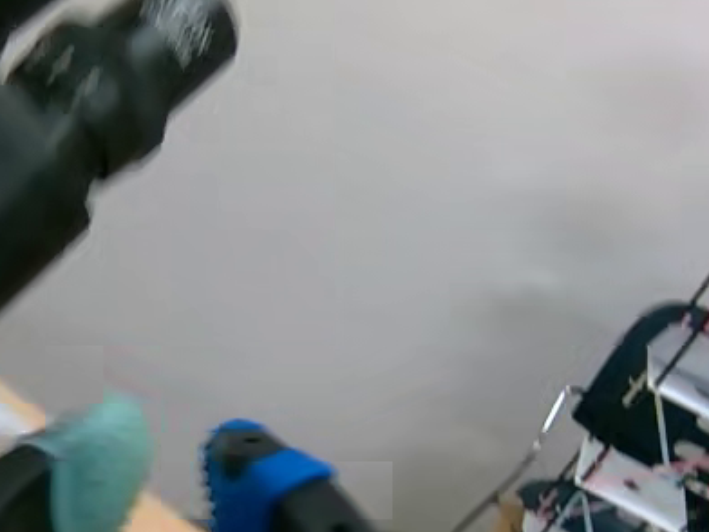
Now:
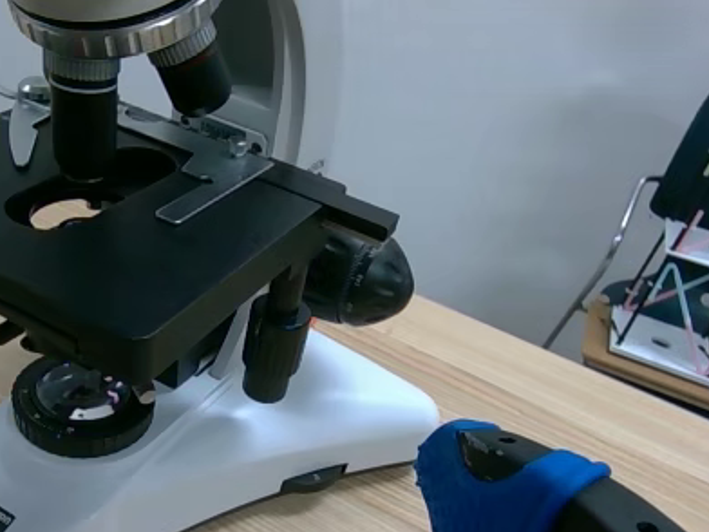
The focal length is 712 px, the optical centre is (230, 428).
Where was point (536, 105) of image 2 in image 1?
[473, 294]
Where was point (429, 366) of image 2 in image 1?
out of view
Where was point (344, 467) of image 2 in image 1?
out of view
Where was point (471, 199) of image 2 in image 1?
[400, 372]
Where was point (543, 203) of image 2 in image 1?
[473, 385]
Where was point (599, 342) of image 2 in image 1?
out of view
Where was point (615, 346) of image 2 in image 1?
out of view
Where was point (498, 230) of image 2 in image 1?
[425, 405]
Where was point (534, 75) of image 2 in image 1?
[473, 266]
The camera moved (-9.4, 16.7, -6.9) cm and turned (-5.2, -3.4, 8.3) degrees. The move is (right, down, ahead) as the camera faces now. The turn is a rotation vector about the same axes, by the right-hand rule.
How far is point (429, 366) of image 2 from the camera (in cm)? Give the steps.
Match in image 1: out of view, so can't triangulate
Estimated depth: about 52.5 cm
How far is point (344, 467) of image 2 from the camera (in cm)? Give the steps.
Match in image 1: out of view, so can't triangulate
Estimated depth: about 39.8 cm
